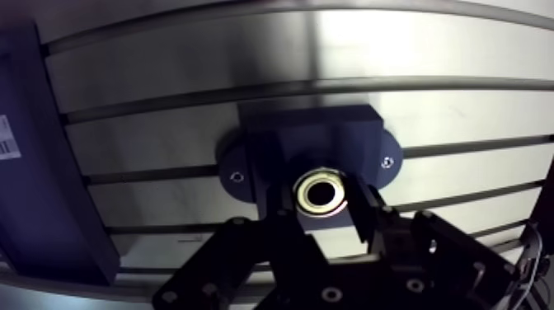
does the point at (78, 136) exceed 0.15 meters in distance from the camera
True or false?
True.
Estimate depth: the point at (391, 168). Tell me briefly.
That's 0.196 meters.
Find the distance between the point at (200, 132) and the camera. Tell me briefly.
Roughly 0.192 meters from the viewpoint.
what depth is the point at (504, 138) at
Tell me briefly.
The camera is 0.196 meters from the point at (504, 138).
Find the distance between the point at (228, 133) and the point at (377, 72). Tell me briefly.
I get 0.097 meters.
